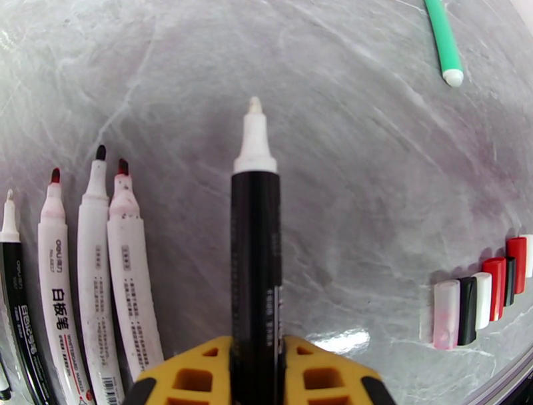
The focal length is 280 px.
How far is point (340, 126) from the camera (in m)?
0.123
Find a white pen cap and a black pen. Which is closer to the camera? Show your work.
White pen cap: at (446, 290), depth ≈ 11.5 cm
Black pen: at (258, 364), depth ≈ 6.8 cm
Depths: 6.8 < 11.5
Closer: black pen
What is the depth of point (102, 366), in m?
0.090
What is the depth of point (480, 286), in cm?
11.3
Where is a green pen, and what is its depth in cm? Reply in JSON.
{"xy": [446, 46], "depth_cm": 12.7}
